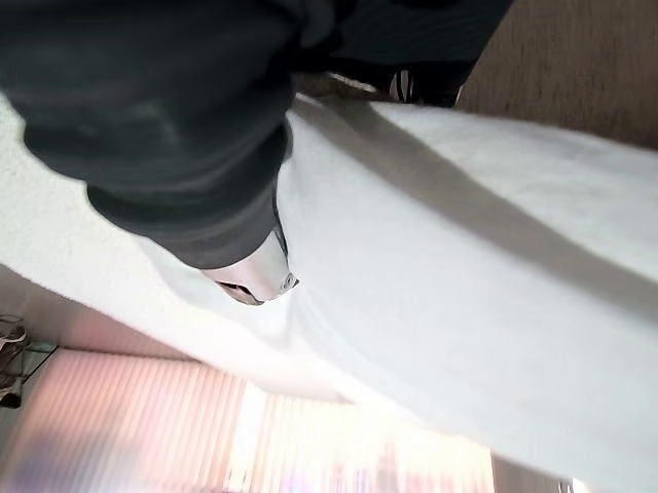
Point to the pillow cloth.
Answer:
(463,267)

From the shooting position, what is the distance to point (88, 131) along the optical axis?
4.34 inches

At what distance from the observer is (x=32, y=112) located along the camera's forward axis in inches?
4.24

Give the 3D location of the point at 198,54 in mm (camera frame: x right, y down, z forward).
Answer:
(-37, -66, 104)

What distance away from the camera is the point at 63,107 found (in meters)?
0.104

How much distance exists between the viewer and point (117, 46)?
0.302ft

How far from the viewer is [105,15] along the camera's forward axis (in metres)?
0.087

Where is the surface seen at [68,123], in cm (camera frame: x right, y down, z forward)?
(-8.3, -4.7, 11.0)

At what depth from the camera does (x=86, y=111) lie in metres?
0.105

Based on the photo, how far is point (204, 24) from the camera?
10.2 cm

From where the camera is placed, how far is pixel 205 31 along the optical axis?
103 mm
